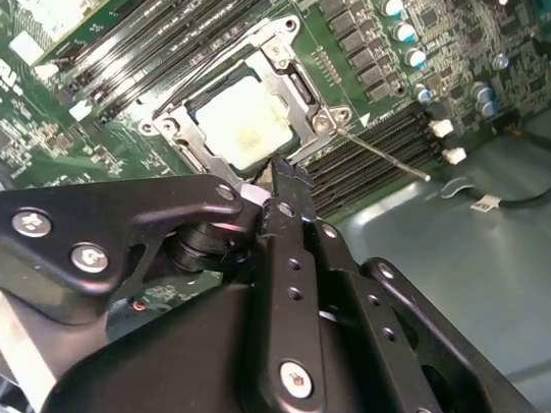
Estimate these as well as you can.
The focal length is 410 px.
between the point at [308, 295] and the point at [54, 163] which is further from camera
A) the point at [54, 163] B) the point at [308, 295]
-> A
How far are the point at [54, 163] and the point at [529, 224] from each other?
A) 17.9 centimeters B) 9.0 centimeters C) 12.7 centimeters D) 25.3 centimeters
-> D
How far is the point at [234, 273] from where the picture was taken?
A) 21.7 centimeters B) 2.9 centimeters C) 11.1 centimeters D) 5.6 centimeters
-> C
